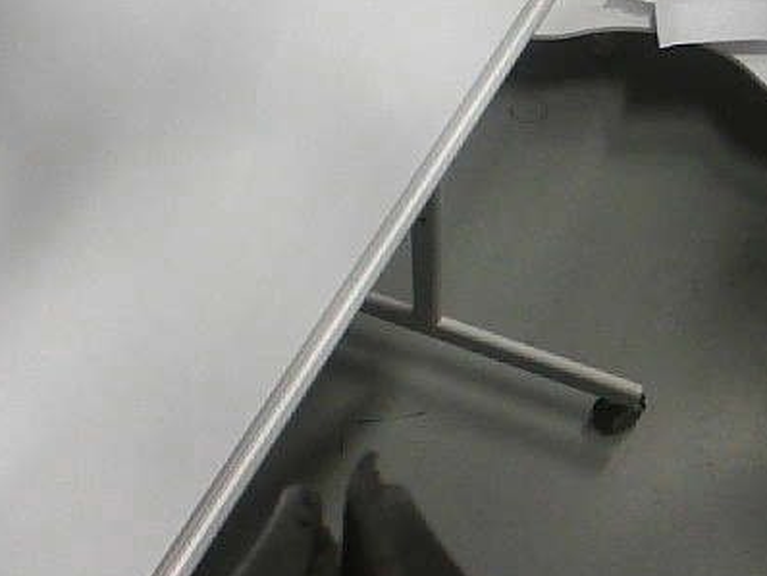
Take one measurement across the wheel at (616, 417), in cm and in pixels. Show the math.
Physical size ~ 6.6 cm
Opposite edges: (590, 417), (638, 417)
Apparent size = 638 - 590 = 48 px
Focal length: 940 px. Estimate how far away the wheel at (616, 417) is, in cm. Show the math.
Distance = focal length * physical size / apparent size = 940 * 6.6 / 48 = 129.2 cm
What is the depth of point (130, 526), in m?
0.43
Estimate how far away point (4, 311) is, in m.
0.39
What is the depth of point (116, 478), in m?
0.42
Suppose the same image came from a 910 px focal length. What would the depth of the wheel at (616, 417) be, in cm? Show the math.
Distance = focal length * physical size / apparent size = 910 * 6.6 / 48 = 125.1 cm
